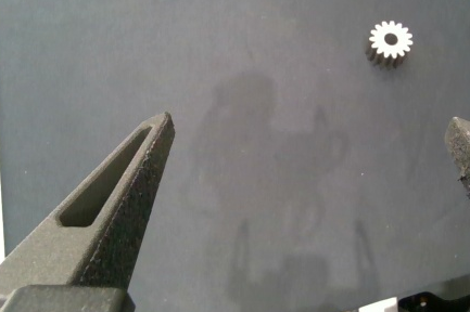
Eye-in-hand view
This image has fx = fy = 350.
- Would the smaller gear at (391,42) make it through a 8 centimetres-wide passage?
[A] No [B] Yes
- B
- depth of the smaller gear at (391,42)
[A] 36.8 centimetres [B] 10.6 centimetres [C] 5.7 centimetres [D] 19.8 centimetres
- A
